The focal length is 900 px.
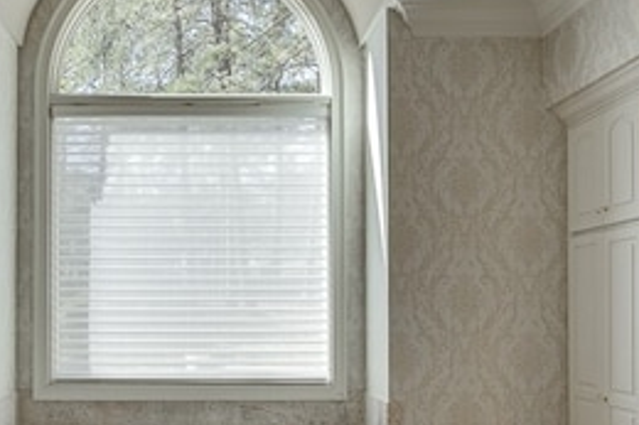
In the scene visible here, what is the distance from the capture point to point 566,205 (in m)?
4.65

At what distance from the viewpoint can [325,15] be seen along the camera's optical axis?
5.05 meters

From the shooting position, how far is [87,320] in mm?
4639

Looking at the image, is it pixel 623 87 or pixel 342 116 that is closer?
pixel 623 87

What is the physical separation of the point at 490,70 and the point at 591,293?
1.20m

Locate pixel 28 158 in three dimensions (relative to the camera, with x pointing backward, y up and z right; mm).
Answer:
(-4663, 296, -1552)

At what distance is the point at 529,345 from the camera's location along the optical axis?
15.0 feet

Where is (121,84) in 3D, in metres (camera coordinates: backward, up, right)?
(-4.87, 0.69, -1.08)

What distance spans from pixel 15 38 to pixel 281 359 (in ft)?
7.28

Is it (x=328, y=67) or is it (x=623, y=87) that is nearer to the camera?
(x=623, y=87)

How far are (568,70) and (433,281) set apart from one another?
113cm

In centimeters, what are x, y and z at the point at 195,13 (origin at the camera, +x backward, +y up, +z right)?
(-501, 108, -69)

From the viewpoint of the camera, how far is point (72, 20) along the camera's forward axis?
4.85 metres

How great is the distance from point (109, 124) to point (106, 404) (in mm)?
1503

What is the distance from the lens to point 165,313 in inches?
185

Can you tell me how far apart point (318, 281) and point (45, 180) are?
61.3 inches

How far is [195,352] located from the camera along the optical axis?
4702 millimetres

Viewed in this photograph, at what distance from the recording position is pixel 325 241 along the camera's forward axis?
4.88m

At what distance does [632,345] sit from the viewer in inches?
153

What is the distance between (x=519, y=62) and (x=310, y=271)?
1.45 meters
